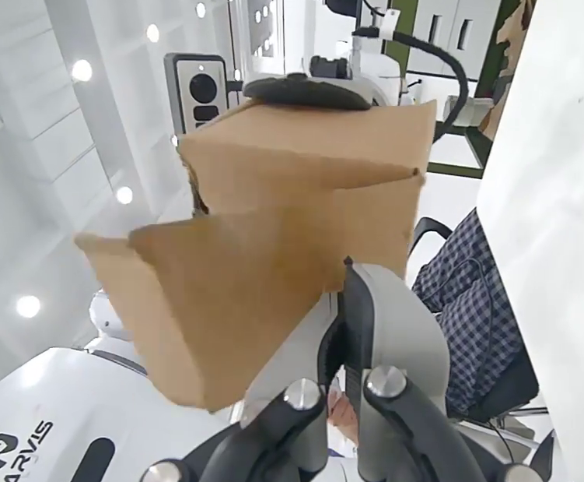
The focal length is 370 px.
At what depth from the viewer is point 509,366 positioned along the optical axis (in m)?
0.665

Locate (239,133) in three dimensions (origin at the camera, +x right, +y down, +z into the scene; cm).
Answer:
(-1.8, -3.6, 13.6)

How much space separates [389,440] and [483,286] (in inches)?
27.32

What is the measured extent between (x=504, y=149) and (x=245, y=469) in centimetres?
57.8

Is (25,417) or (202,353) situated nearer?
(202,353)

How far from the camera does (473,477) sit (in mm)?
56

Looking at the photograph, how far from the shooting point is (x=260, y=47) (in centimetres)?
675.5

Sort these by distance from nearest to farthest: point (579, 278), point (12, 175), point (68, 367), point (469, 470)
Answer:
point (469, 470) < point (579, 278) < point (68, 367) < point (12, 175)

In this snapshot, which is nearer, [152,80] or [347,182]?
[347,182]

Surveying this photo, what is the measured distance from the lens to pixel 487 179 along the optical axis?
569 mm

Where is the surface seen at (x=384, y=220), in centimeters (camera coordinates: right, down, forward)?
(2.9, -0.6, 11.8)

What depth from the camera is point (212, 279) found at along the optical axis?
0.345 ft

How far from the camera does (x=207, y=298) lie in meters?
0.105

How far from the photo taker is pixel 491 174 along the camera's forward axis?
559mm

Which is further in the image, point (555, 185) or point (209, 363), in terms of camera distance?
point (555, 185)

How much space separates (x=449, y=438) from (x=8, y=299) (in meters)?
5.103

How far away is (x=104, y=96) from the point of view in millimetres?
4872

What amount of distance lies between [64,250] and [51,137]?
1232 millimetres

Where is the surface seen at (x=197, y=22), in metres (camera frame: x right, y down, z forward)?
(-1.373, -3.157, 6.032)

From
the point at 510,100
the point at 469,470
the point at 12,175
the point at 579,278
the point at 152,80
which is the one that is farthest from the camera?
the point at 152,80

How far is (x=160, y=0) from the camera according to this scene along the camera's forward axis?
209.88 inches

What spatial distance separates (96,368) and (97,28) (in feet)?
16.870
